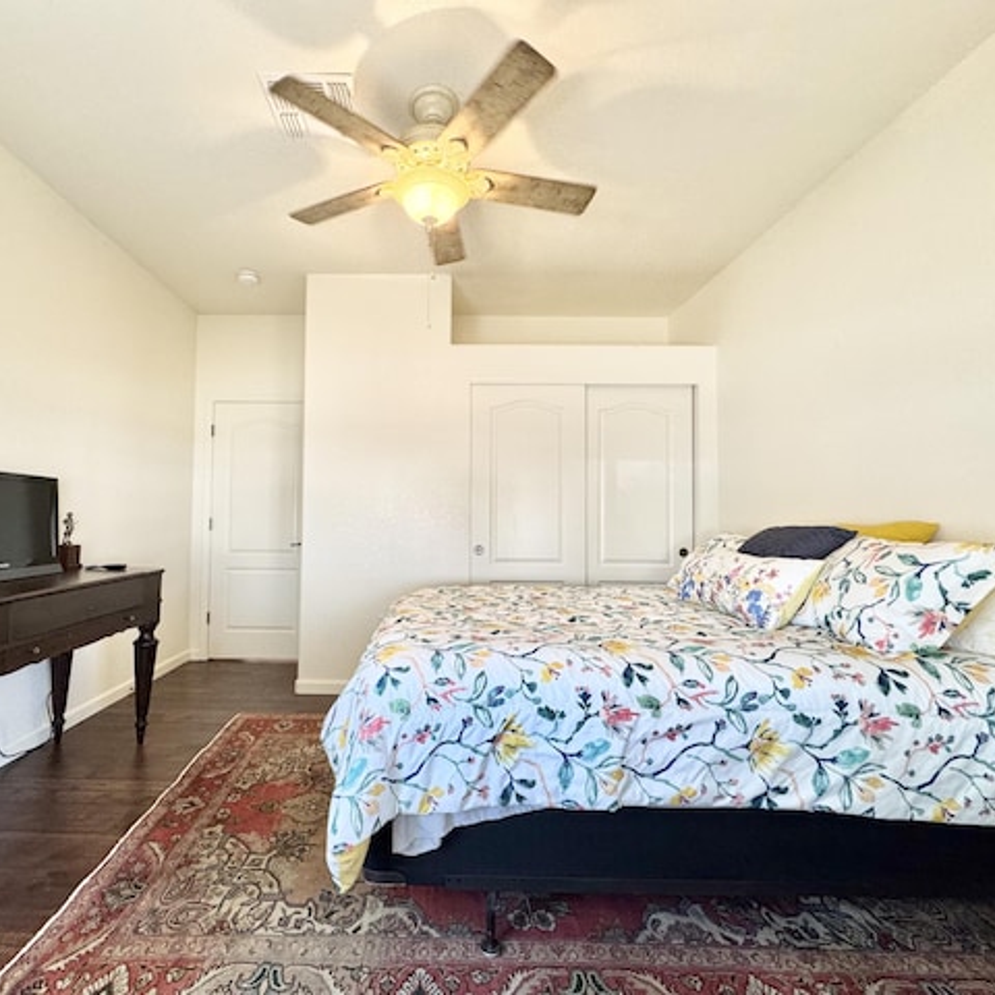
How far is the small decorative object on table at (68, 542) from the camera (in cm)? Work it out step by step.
Edge pixels: (70, 512), (69, 571)
Actual size ≈ 27.8 cm
Size in the image = √((70 - 69)² + (571 - 512)²) = 59 px
Focal length ≈ 550 px
Distance from the camera = focal length · actual size / size in the image = 550 · 27.8 / 59 = 259.2 cm
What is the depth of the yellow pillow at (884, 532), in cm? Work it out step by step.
Edge pixels: (841, 526), (939, 531)
Actual size ≈ 34.3 cm
Size in the image = √((939 - 841)² + (531 - 526)²) = 98 px
Distance from the camera = focal length · actual size / size in the image = 550 · 34.3 / 98 = 192.5 cm
